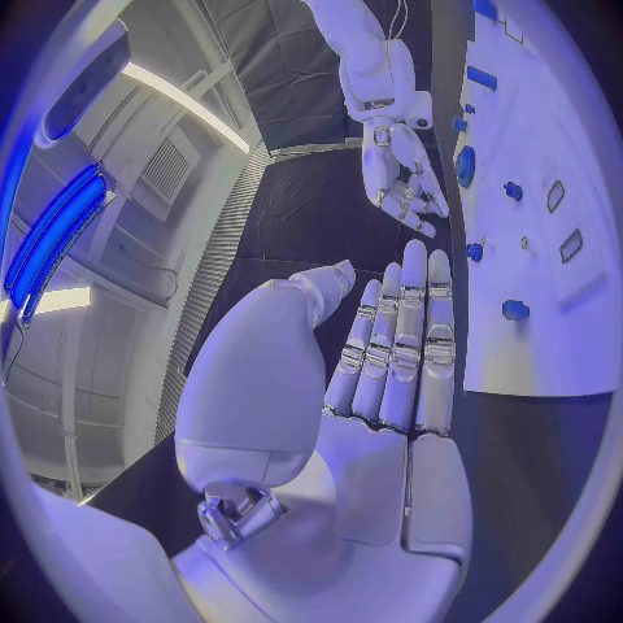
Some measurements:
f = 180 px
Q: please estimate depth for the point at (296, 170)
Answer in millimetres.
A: 1178 millimetres, roughly.
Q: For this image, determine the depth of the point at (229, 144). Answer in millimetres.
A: I'd estimate 1595 millimetres.
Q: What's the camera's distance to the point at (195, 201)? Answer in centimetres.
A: Close to 146.6 centimetres.
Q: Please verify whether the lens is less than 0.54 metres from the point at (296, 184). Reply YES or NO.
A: NO
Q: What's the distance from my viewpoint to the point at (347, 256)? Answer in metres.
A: It's 0.850 metres away.
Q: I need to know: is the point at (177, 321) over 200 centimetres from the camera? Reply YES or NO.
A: NO
